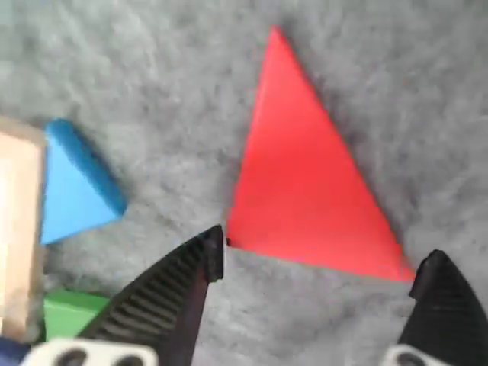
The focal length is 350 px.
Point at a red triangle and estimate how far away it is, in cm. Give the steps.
Location: (309, 175)
Edges: (228, 218), (347, 151)
Span in pixels = sqrt((347 - 228)**2 + (218 - 151)**2) = 137 px
Physical span ~ 4.2 cm
Depth = focal length * physical span / span in pixels = 350 * 4.2 / 137 = 10.7 cm
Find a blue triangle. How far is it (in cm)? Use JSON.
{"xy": [72, 184], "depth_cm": 10.5}
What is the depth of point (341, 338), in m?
0.142
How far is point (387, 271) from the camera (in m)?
0.116
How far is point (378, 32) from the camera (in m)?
0.087
